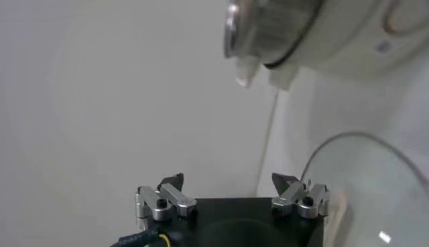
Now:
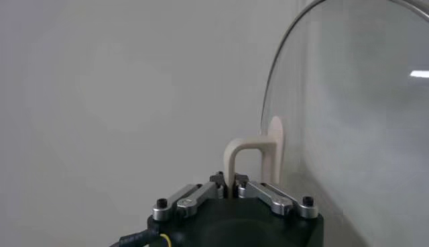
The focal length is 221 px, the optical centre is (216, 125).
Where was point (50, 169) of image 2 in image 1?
[22, 160]
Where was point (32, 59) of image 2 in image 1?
[34, 54]
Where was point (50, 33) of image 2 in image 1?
[60, 36]
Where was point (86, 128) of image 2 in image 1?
[71, 129]
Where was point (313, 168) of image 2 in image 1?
hidden
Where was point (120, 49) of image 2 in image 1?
[124, 68]
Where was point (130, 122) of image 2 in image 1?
[116, 133]
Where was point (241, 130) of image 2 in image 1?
[214, 160]
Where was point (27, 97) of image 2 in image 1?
[17, 88]
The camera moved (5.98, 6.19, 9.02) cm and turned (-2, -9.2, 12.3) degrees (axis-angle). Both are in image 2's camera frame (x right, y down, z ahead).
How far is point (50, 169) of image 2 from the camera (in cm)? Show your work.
Match in image 1: (22, 160)
Lens distortion: small
Without the rotation = (22, 160) rotated by (2, 9.2, -12.3) degrees = (88, 181)
Parallax in x = 88 - 50 = 38 px
Pixels from centre = 88 - 216 = -128 px
Depth = (focal length * move right - pixels from centre * move ahead) / parallax = (221 * 5.98 - (-128) * 9.02) / 38 = (1321.58 - (-1154.56)) / 38 = 2476.14 / 38 = 65.2 cm
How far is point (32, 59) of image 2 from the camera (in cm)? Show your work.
Match in image 1: (34, 54)
Lens distortion: small
Without the rotation = (34, 54) rotated by (2, 9.2, -12.3) degrees = (76, 87)
Parallax in x = 76 - 32 = 44 px
Pixels from centre = 76 - 216 = -140 px
Depth = (focal length * move right - pixels from centre * move ahead) / parallax = (221 * 5.98 - (-140) * 9.02) / 44 = (1321.58 - (-1262.8)) / 44 = 2584.38 / 44 = 58.7 cm
